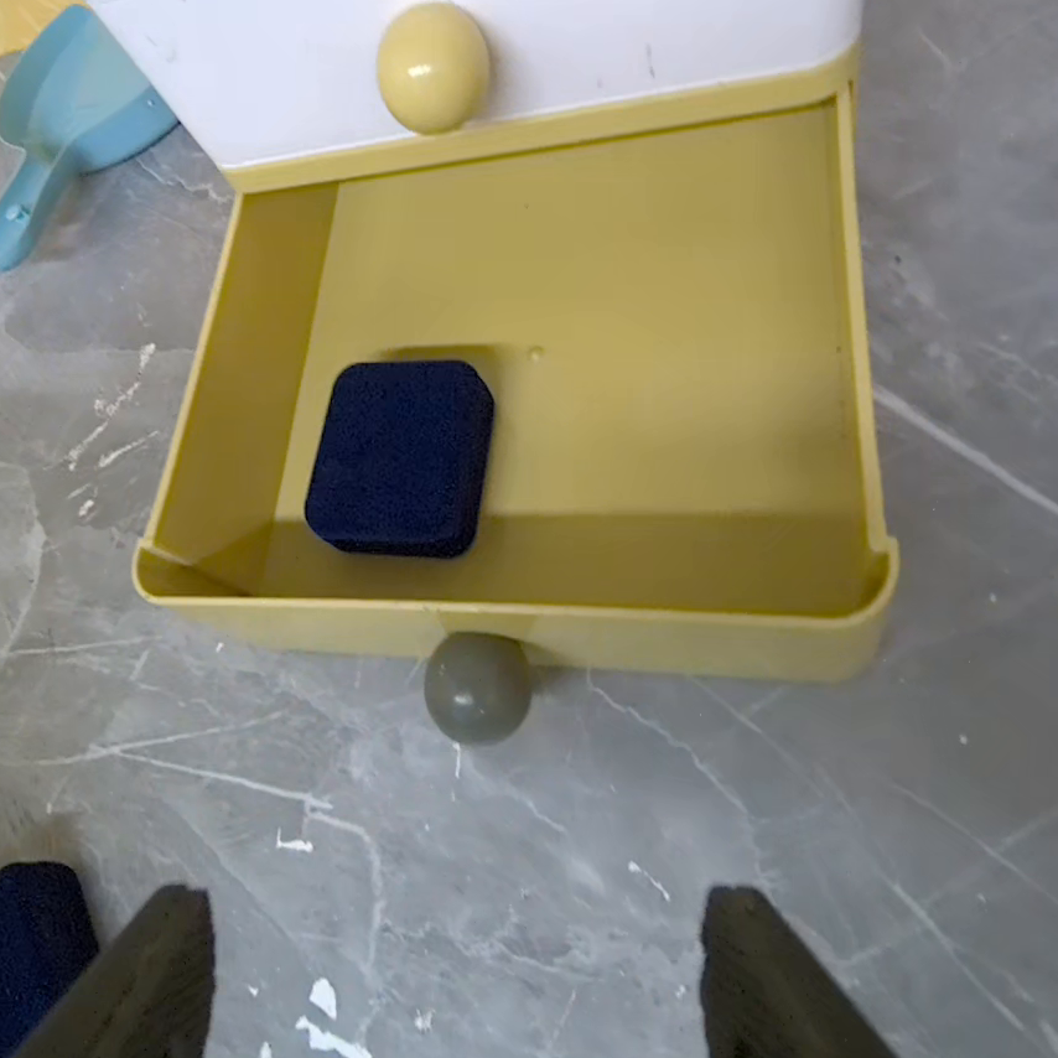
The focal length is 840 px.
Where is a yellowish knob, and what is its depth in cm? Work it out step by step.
Pixel: (435, 50)
Opposite edges: (378, 67), (489, 67)
Size in the image = 489 - 378 = 111 px
Physical size ~ 2.7 cm
Depth = focal length * physical size / size in the image = 840 * 2.7 / 111 = 20.4 cm
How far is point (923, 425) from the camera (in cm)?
23.9
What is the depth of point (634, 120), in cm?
22.8
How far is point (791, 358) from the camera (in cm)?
25.6
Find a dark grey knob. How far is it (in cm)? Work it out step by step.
Pixel: (476, 674)
Opposite edges: (425, 688), (530, 688)
Size in the image = 530 - 425 = 105 px
Physical size ~ 2.7 cm
Depth = focal length * physical size / size in the image = 840 * 2.7 / 105 = 21.6 cm
